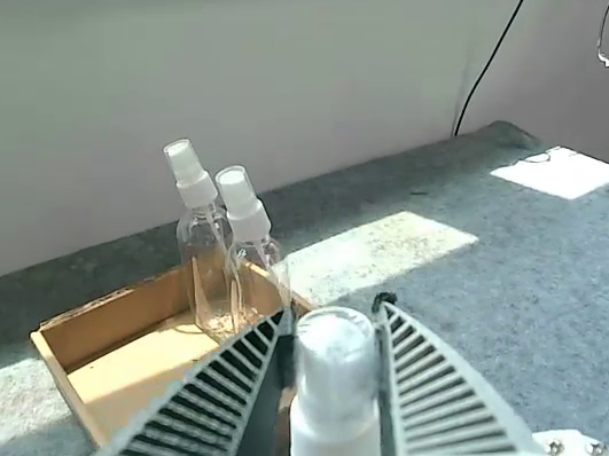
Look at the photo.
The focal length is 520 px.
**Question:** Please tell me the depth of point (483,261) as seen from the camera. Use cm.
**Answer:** About 46 centimetres

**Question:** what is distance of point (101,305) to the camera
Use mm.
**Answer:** About 360 millimetres

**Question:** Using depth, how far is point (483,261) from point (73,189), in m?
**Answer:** About 0.37 metres

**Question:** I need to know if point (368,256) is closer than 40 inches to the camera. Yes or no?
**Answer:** Yes

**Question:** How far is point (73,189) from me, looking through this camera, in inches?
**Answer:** About 18 inches

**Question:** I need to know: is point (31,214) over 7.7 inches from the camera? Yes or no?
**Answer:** Yes

